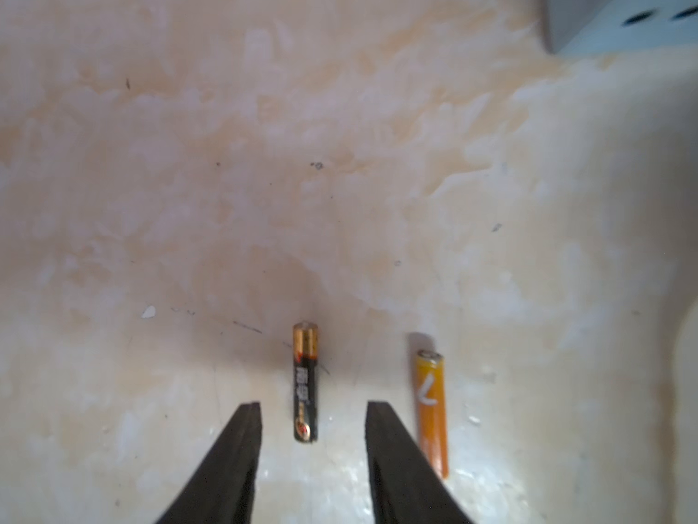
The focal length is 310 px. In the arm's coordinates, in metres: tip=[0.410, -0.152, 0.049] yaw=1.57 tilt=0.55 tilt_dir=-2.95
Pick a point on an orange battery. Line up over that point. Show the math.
Orange battery: pixel (431, 361)
Where the gripper would land: (320, 382)
Error right in the picture ≈ 0.043 m
Error up in the picture ≈ 0.010 m
Picture right, in the arm's axes = (cos(yaw), sin(yaw)) = (cos(1.57), sin(1.57)) = (0.001, 1.000)
Picture up, in the arm's axes = (-sin(yaw), cos(yaw)) = (-1.000, 0.001)
Move = error right × picture right + error up × picture up = 0.043 × (0.001, 1.000) + 0.010 × (-1.000, 0.001) = (-0.010, 0.043) m
Goal = tip + move = (0.410, -0.152) + (-0.010, 0.043) = (0.400, -0.109) m
Length of the move = √((-0.010)² + 0.043²) = 0.044 m
Lined up before the move (within 0.02 m)? 0.044 ≥ 0.02, so no
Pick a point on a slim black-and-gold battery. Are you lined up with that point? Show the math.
Slim black-and-gold battery: pixel (304, 342)
Where the gripper would land: (320, 382)
Error right in the picture ≈ -0.006 m
Error up in the picture ≈ 0.015 m
Picture right, in the arm's axes = (cos(yaw), sin(yaw)) = (cos(1.57), sin(1.57)) = (0.001, 1.000)
Picture up, in the arm's axes = (-sin(yaw), cos(yaw)) = (-1.000, 0.001)
Move = error right × picture right + error up × picture up = -0.006 × (0.001, 1.000) + 0.015 × (-1.000, 0.001) = (-0.015, -0.006) m
Goal = tip + move = (0.410, -0.152) + (-0.015, -0.006) = (0.395, -0.158) m
Length of the move = √((-0.015)² + (-0.006)²) = 0.016 m
Lined up (within 0.02 m)? 0.016 < 0.02, so yes
